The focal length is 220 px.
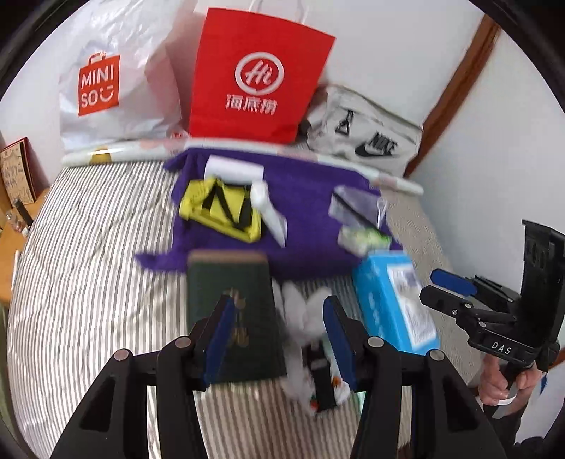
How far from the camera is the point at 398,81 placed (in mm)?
415

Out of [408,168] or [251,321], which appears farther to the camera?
[408,168]

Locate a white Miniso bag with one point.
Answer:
[106,88]

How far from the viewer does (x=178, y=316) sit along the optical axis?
0.682 ft

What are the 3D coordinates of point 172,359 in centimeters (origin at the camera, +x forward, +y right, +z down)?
(6.3, -3.8, 4.1)

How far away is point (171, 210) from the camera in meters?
0.276

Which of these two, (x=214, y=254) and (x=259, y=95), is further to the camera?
(x=259, y=95)

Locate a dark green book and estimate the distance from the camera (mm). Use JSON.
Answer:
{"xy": [230, 282], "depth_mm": 183}

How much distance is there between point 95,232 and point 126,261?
0.246 ft

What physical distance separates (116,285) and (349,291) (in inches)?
12.10

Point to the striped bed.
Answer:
(88, 265)

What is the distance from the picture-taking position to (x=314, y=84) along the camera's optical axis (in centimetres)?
32.4

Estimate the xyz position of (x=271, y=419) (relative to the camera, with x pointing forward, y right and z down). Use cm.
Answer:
(17.4, -0.8, 18.3)

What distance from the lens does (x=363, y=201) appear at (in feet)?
1.214

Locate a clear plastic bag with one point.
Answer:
(357, 208)

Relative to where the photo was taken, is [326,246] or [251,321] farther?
[326,246]

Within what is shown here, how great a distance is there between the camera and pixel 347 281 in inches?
11.94

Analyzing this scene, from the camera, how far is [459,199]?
19.87 inches

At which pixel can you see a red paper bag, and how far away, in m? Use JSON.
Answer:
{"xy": [258, 78], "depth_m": 0.296}

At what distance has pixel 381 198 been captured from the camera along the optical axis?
0.356m

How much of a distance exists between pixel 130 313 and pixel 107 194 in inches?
7.65

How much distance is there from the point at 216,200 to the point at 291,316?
165 mm

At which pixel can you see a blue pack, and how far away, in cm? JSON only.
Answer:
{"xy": [388, 300], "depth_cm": 23.4}
